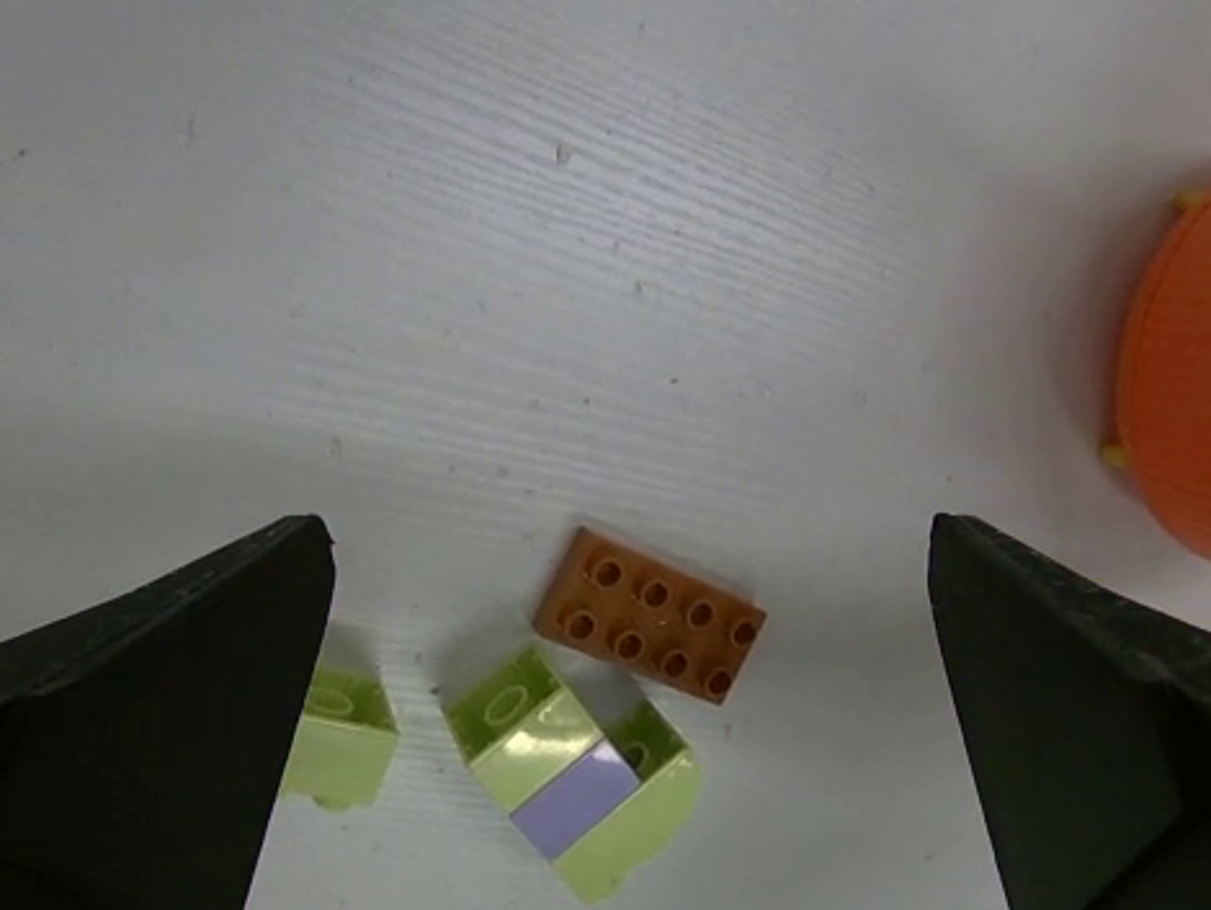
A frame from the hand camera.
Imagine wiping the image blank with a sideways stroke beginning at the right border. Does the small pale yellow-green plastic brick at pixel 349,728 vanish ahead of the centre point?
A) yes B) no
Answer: B) no
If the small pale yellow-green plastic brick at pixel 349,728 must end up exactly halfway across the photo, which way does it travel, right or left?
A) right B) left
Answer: A) right
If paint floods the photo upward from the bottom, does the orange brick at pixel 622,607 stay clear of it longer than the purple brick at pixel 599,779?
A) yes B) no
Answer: A) yes
